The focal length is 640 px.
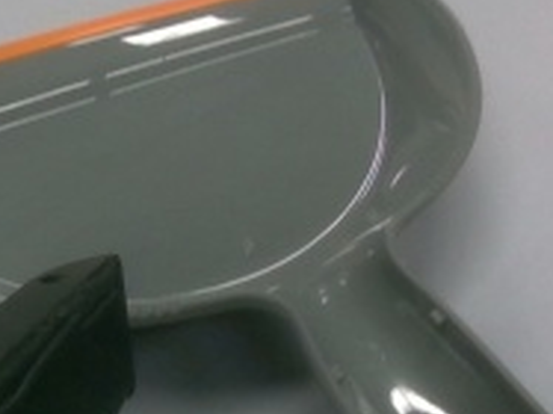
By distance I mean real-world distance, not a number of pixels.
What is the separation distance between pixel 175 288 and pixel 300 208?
4.1cm

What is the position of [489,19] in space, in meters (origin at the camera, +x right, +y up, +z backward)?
(0.082, 0.072, -0.242)

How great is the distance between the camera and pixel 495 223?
0.175 m

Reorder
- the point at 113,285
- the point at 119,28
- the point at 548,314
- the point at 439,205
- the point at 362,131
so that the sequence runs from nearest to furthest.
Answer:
the point at 113,285 < the point at 548,314 < the point at 439,205 < the point at 362,131 < the point at 119,28

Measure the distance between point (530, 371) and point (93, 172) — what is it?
5.11 inches

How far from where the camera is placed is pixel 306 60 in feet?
0.726

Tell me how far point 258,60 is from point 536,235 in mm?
108

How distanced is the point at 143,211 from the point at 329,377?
0.232ft

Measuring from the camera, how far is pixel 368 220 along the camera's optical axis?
175 millimetres

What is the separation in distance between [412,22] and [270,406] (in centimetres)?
14.3

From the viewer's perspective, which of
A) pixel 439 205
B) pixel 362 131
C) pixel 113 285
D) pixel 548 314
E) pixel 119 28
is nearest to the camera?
pixel 113 285

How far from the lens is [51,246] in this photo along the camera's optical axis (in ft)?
0.563

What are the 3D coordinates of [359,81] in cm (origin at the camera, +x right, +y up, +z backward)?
(2.8, 4.2, -21.5)

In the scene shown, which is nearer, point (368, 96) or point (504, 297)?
point (504, 297)

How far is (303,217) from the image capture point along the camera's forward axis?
17.7 cm

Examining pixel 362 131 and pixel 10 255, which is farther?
pixel 362 131

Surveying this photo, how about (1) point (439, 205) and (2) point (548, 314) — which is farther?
(1) point (439, 205)

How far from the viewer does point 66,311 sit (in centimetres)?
7.8

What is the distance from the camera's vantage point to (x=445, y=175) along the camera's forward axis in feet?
0.613

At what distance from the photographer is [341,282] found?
0.159 m

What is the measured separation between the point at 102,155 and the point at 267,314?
0.242ft

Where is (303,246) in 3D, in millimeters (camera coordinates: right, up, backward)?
(7, -11, -169)

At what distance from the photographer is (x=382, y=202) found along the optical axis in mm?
180
